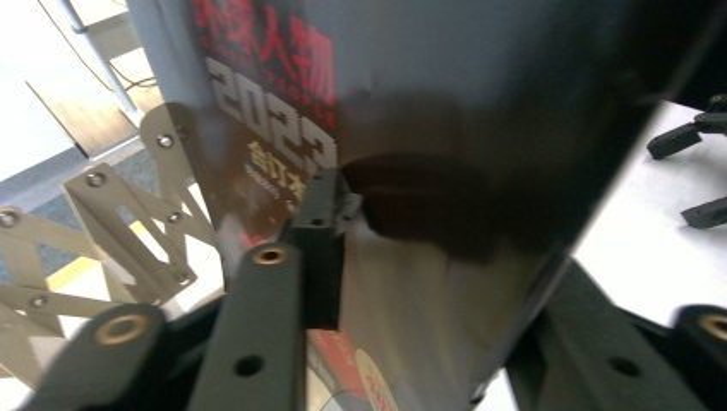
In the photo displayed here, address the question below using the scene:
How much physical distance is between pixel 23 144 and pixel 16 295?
154.8 centimetres

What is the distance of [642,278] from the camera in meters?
0.300

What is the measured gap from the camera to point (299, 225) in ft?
0.259

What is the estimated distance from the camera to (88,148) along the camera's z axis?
155.1 centimetres

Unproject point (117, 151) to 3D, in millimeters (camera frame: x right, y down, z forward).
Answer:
(-1018, -225, 1528)

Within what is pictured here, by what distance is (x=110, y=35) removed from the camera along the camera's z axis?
1.483 m

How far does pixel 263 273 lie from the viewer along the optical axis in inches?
2.71

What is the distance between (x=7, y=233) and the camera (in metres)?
0.197

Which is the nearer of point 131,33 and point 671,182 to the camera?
point 671,182

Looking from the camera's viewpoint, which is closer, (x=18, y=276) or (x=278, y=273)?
(x=278, y=273)

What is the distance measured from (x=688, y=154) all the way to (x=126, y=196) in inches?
20.30

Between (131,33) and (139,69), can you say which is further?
(139,69)

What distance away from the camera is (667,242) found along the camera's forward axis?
1.051ft

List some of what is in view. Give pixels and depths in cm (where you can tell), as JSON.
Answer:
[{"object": "magazine", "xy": [444, 129]}, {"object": "wooden rack", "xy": [112, 213], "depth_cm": 22.7}]

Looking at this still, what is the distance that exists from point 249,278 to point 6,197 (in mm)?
1815

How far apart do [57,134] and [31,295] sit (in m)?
1.561

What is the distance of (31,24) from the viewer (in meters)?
1.675

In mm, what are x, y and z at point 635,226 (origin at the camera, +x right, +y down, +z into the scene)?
(245, 19, 334)
